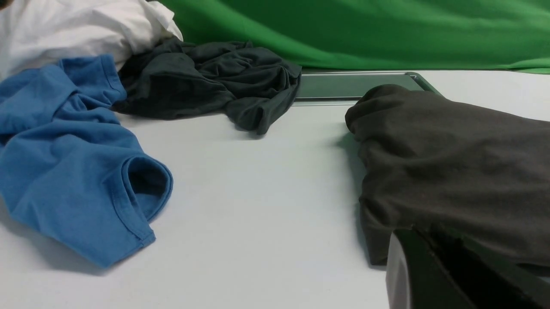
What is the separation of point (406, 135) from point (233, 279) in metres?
0.205

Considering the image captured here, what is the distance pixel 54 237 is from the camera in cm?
29.8

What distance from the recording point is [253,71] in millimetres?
523

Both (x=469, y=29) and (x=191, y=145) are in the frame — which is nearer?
(x=191, y=145)

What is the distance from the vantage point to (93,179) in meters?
0.335

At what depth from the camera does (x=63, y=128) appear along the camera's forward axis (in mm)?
368

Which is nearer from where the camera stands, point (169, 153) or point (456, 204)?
point (456, 204)

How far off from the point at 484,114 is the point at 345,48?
0.934 ft

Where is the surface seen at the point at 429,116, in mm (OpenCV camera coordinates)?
(153, -43, 390)

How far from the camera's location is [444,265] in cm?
9.5

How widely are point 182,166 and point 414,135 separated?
23.6 cm

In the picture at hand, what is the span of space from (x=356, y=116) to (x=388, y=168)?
0.104 meters

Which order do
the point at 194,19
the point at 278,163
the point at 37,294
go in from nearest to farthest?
the point at 37,294
the point at 278,163
the point at 194,19

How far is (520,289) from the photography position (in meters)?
0.086

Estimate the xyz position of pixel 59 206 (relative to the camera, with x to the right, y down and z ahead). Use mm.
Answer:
(-173, 37, 311)

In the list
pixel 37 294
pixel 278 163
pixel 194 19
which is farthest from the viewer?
pixel 194 19

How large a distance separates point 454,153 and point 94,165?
1.051ft

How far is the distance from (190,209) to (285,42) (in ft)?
1.203

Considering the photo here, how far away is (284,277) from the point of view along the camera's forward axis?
297mm

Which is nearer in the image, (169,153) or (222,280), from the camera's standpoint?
(222,280)

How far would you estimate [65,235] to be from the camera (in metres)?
0.296

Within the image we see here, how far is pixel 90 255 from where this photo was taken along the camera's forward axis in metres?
0.293

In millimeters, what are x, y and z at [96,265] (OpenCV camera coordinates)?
(-139, 82, 302)
